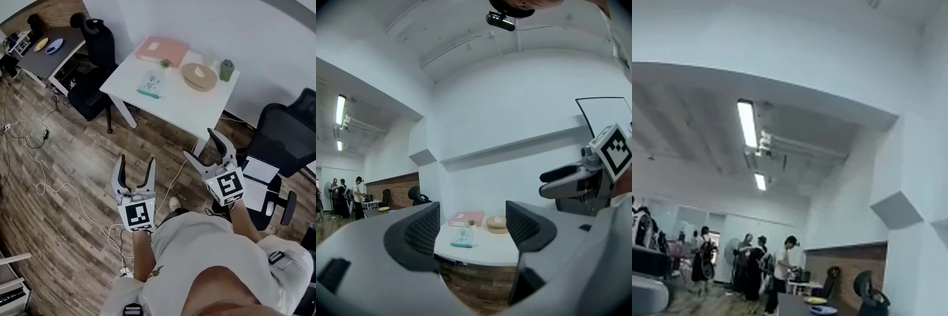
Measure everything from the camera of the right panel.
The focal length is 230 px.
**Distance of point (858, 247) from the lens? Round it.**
2.2 m

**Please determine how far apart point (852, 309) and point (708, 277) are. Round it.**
3.9 m

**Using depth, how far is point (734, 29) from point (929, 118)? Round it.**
1.4 m

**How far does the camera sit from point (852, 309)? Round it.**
1.9 m

